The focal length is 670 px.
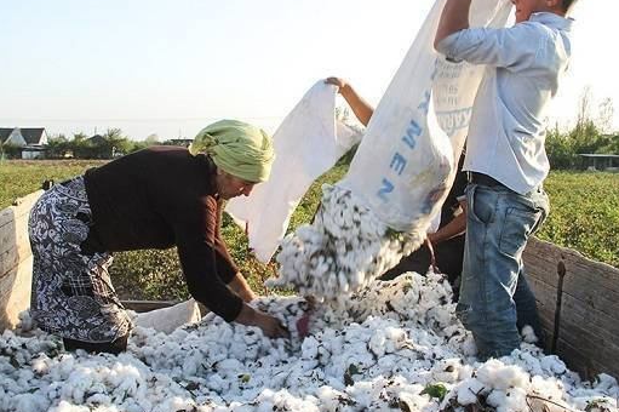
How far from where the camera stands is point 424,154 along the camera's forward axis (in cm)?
312

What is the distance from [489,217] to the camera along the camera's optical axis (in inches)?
115

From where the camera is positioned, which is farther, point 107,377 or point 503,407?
point 107,377

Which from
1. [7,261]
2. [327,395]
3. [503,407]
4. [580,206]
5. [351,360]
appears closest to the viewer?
[503,407]

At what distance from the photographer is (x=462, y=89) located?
3.28 meters

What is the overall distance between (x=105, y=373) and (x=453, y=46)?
1952mm

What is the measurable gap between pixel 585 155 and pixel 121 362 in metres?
57.8

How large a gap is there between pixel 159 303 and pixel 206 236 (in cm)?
172

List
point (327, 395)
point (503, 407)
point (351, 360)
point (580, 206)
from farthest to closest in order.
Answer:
point (580, 206) → point (351, 360) → point (327, 395) → point (503, 407)

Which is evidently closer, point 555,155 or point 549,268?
point 549,268

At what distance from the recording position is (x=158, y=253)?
26.4 feet

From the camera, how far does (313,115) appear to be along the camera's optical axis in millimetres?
3939

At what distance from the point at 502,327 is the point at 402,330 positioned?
1.49 feet

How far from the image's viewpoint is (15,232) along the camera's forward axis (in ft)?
12.6

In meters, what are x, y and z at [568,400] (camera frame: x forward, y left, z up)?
(2.26, -0.88, -0.66)

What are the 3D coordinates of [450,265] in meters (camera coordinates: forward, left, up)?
(4.38, -0.92, -0.39)

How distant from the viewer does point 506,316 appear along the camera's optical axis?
2.96 m

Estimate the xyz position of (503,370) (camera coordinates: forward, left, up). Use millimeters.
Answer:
(1934, -564, -477)

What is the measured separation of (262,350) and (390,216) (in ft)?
3.05

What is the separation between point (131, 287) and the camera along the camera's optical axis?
7.03m

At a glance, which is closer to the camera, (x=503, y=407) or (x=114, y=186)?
(x=503, y=407)

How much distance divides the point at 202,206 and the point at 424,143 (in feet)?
3.50

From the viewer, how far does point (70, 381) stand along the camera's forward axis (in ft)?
8.67
